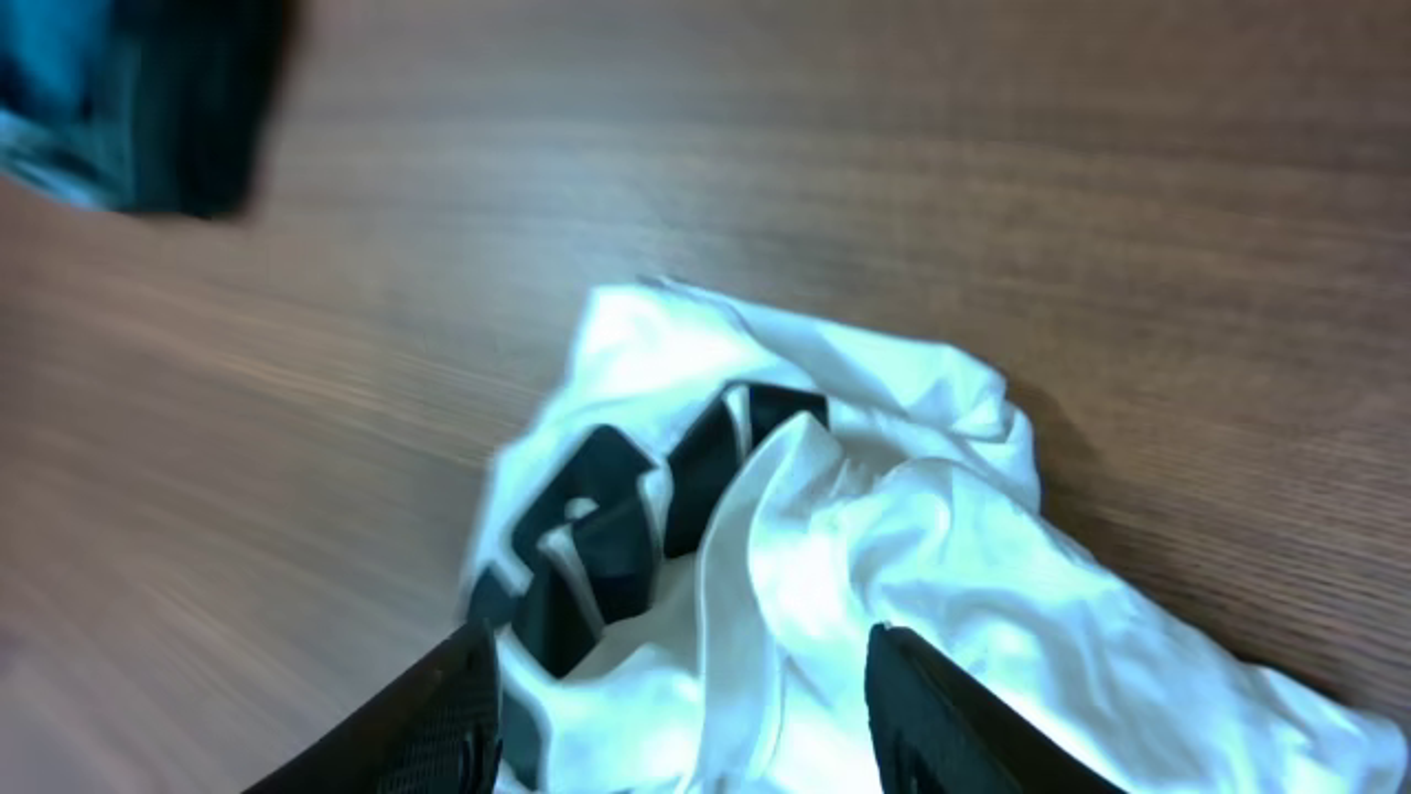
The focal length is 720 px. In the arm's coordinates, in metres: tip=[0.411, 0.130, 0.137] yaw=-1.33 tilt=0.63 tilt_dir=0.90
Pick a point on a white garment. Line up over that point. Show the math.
White garment: pixel (878, 528)
Spot straight below the gripper: (827, 569)
Offset right in the picture: about 0.011 m
Offset up in the picture: about 0.010 m
Picture right, in the arm's axes = (cos(yaw), sin(yaw)) = (cos(-1.33), sin(-1.33)) = (0.238, -0.971)
Picture up, in the arm's axes = (-sin(yaw), cos(yaw)) = (0.971, 0.238)
Move = offset right * picture right + offset up * picture up = 0.011 * (0.238, -0.971) + 0.010 * (0.971, 0.238) = (0.012, -0.008) m
Target = tip + move = (0.411, 0.130) + (0.012, -0.008) = (0.423, 0.122) m
Length of the move = sqrt(0.012^2 + (-0.008)^2) = 0.014 m
Already lined up (within 0.02 m)? 0.014 < 0.02, so yes
